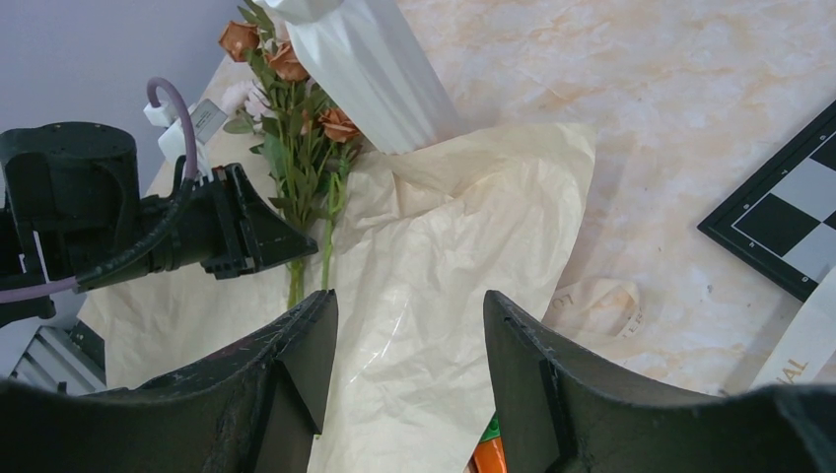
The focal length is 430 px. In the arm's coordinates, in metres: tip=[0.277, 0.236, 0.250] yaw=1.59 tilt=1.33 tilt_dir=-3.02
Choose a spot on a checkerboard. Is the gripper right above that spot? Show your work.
Checkerboard: at (773, 222)
Spot straight below the gripper: (527, 378)
Gap right in the picture ≈ 0.186 m
Gap up in the picture ≈ 0.090 m
Picture right, in the arm's axes = (cos(yaw), sin(yaw)) = (cos(1.59), sin(1.59)) = (-0.019, 1.000)
Picture up, in the arm's axes = (-sin(yaw), cos(yaw)) = (-1.000, -0.019)
Move = gap right * picture right + gap up * picture up = 0.186 * (-0.019, 1.000) + 0.090 * (-1.000, -0.019) = (-0.094, 0.184) m
New position = tip + move = (0.277, 0.236) + (-0.094, 0.184) = (0.183, 0.420) m
Length of the move = sqrt((-0.094)^2 + 0.184^2) = 0.207 m
Lined up (within 0.02 m)? 0.207 >= 0.02, so no
